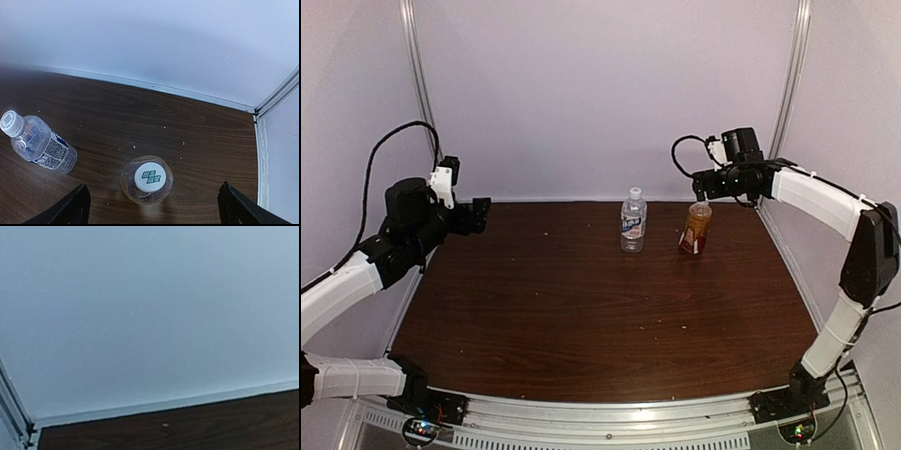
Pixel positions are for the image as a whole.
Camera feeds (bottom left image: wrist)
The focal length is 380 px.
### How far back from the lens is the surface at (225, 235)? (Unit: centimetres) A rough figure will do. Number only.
46

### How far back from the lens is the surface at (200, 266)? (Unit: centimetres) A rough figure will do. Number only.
48

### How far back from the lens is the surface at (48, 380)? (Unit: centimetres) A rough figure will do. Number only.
58

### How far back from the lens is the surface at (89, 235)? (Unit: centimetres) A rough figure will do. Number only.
47

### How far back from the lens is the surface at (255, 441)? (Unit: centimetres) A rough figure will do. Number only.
48

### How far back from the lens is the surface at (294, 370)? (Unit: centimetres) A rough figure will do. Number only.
56

